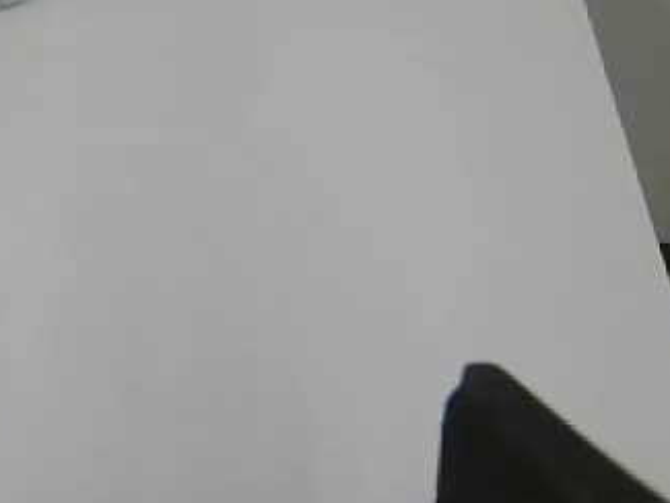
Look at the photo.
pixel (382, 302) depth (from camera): 0.395 m
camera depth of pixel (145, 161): 0.414 m
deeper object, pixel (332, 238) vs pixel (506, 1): Pixel (506, 1)
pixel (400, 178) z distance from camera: 0.430 m
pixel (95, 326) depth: 0.369 m
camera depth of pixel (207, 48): 0.456 m
